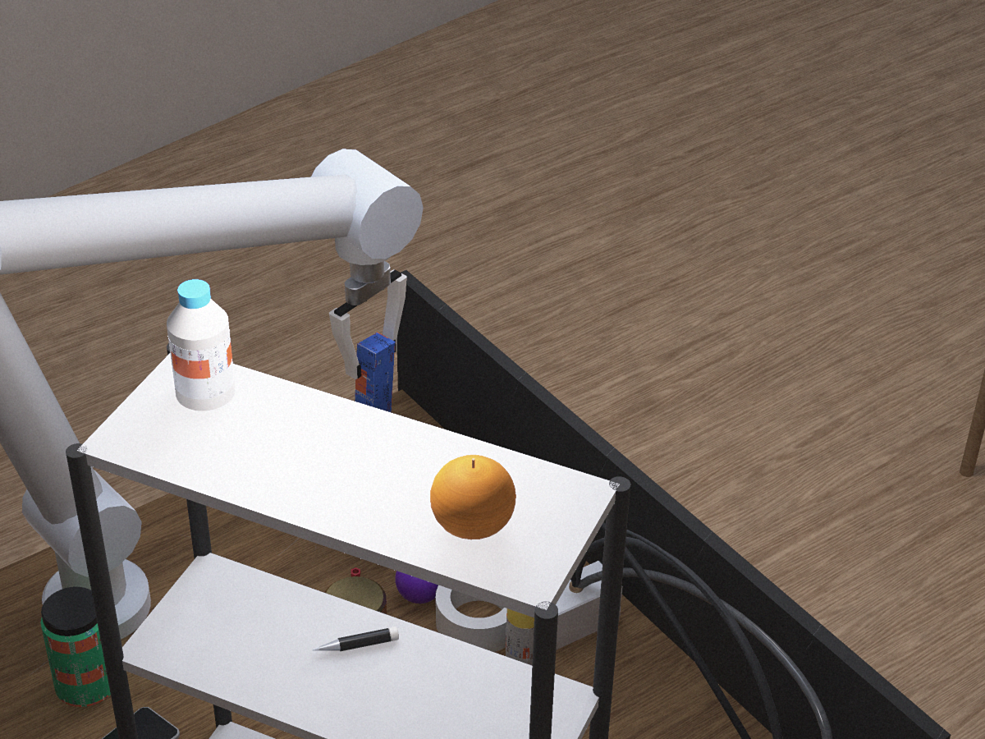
Relative to the camera, is the bottle at (200, 349) farther off than pixel (288, 193)? Return JSON.
Answer:
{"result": false}
Can you tell how far the jar at (75, 647) is from the camera (m)? Return JSON.
Answer:
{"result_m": 2.14}
What's the z-distance of the marker at (361, 640) from the camera (m)? Return JSON.
Answer:
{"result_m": 1.88}
Using depth, how far is the marker at (361, 640) from the jar at (75, 647) (m)? Return JSON.
Answer:
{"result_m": 0.45}
